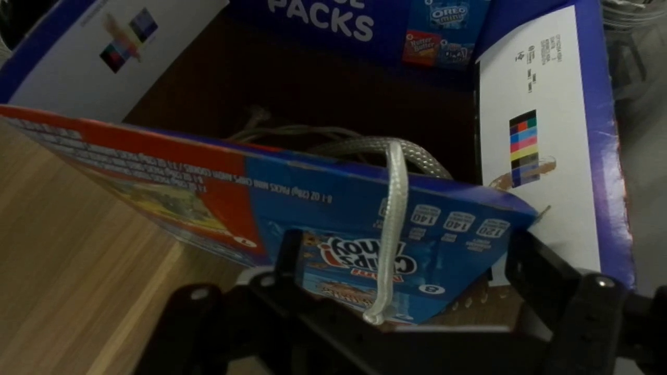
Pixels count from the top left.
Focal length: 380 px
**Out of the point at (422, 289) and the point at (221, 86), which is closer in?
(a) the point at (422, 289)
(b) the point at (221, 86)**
a

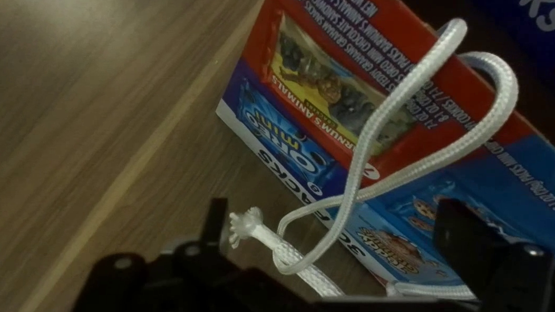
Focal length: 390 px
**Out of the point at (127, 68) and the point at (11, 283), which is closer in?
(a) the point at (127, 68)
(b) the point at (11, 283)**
b

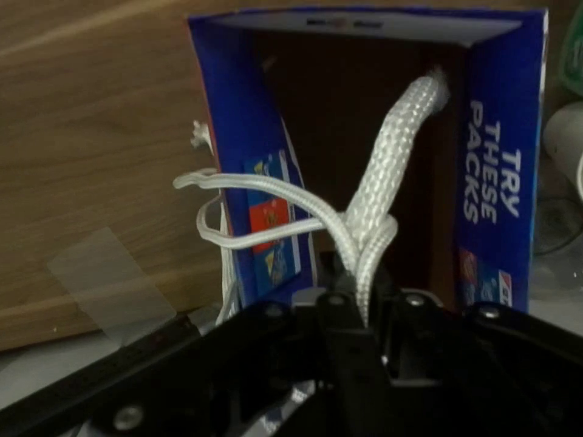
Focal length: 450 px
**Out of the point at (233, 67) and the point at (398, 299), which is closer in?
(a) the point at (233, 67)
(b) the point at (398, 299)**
b

